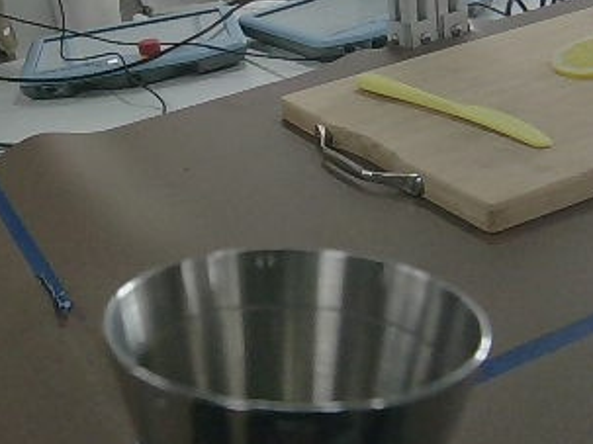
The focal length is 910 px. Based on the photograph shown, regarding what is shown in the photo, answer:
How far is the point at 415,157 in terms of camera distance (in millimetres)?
545

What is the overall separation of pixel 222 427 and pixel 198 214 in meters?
0.384

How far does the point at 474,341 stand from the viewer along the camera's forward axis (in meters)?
0.191

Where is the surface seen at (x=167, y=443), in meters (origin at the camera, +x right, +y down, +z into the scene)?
(-0.025, 0.042, 0.177)

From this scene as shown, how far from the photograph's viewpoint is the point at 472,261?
46.6 centimetres

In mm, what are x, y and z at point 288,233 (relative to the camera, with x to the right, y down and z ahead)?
(-5, 6, 514)

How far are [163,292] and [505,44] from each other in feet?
1.860

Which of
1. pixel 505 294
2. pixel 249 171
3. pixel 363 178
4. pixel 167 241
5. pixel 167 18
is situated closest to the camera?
pixel 505 294

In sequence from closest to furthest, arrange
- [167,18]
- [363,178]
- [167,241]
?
[167,241]
[363,178]
[167,18]

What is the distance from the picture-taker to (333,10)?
4.034ft

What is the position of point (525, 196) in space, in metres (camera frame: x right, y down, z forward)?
(0.119, -0.014, 0.489)

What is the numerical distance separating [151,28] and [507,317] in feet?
3.081

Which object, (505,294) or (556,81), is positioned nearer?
(505,294)

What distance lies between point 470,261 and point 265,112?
0.271m

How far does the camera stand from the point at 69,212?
0.568 m

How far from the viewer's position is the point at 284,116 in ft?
2.183

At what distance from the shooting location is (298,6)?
1.279 m

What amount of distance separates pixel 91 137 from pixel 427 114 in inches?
9.99

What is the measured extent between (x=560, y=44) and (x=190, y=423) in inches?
23.53

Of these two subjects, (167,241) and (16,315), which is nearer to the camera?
(16,315)

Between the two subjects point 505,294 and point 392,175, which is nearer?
point 505,294

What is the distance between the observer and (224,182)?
58.3cm

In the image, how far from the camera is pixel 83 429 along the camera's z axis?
0.379 meters
